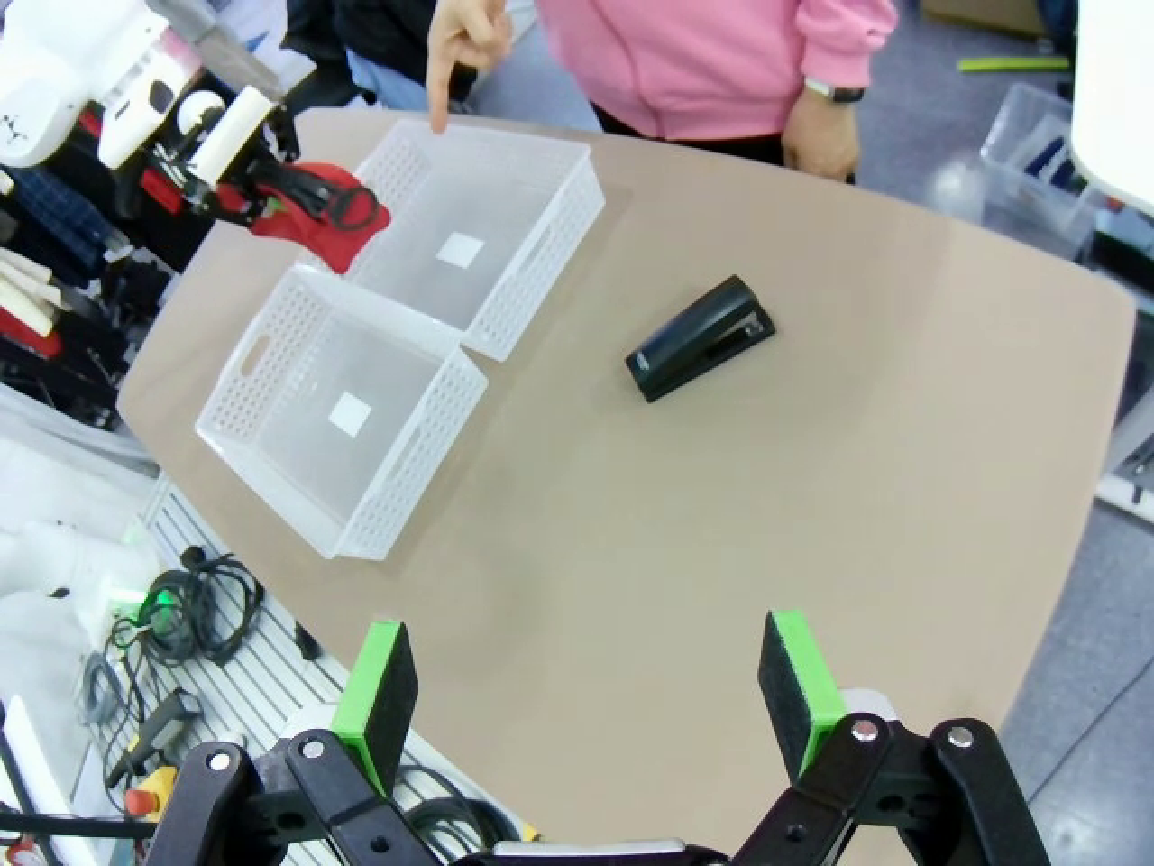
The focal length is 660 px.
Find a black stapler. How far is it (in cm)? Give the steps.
Pixel: (723, 323)
Endpoints: (631, 374), (758, 301)
Size in pixels = √((758 − 631)² + (374 − 301)²) = 146 px
Actual size ≈ 11.2 cm
Distance from the camera = focal length × actual size / size in pixels = 660 × 11.2 / 146 = 50.6 cm
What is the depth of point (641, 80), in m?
0.656
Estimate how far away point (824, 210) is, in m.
0.522
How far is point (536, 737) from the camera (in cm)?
46.8
